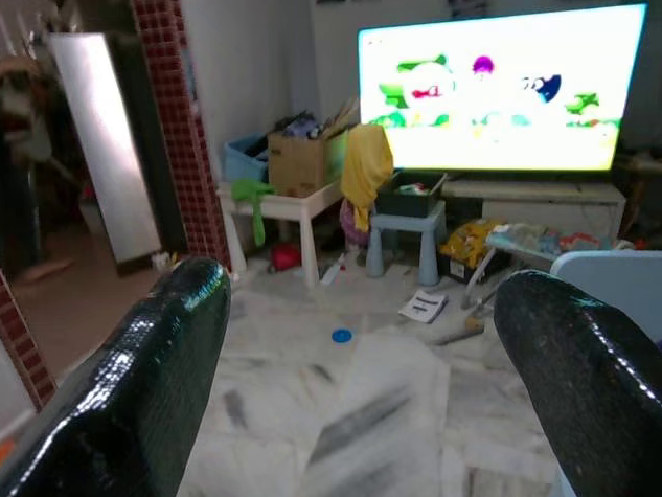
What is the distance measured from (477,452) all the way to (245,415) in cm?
62.5

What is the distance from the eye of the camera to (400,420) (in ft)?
3.743

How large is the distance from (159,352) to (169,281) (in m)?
0.023

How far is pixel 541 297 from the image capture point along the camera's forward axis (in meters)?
0.086

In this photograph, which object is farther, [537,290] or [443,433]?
[443,433]

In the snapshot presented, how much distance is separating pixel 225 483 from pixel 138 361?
1.120 metres

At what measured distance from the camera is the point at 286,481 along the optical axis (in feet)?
3.299

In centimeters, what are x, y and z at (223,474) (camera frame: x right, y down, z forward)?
(-26.3, 55.3, 103.8)

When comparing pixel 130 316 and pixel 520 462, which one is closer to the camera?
pixel 130 316

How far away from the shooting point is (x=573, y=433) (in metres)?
0.072

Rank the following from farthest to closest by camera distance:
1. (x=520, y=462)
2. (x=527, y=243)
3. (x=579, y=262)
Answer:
(x=527, y=243), (x=520, y=462), (x=579, y=262)

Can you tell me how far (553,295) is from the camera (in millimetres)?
84

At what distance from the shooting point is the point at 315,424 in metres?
1.152

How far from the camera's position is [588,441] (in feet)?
0.224

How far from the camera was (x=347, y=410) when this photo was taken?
1188 mm

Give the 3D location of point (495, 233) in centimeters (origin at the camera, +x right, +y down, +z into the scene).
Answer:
(55.6, -4.9, 143.2)

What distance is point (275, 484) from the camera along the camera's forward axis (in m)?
1.002

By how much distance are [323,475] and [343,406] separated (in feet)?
0.714

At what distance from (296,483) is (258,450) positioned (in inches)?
5.63

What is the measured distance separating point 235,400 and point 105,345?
4.243 feet

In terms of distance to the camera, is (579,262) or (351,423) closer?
(579,262)

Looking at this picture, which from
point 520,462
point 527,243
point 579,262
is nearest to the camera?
point 579,262

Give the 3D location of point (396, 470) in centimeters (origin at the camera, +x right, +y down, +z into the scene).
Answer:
(15.7, 52.9, 100.8)
